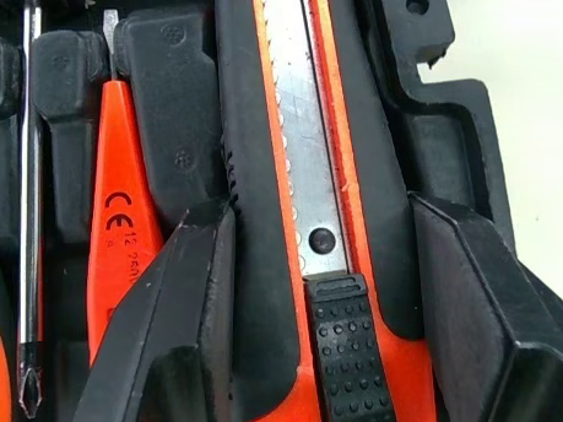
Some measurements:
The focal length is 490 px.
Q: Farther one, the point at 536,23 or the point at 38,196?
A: point at 536,23
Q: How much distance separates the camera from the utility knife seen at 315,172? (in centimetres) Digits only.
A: 11.0
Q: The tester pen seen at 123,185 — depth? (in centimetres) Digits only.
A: 10.4
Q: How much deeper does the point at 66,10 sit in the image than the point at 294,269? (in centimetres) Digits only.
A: 2.1
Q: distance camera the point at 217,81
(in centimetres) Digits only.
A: 10.7
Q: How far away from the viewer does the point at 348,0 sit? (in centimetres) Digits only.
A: 10.6
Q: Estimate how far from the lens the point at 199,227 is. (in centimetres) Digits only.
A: 9.3
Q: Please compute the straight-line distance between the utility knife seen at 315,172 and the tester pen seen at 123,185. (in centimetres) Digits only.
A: 4.2
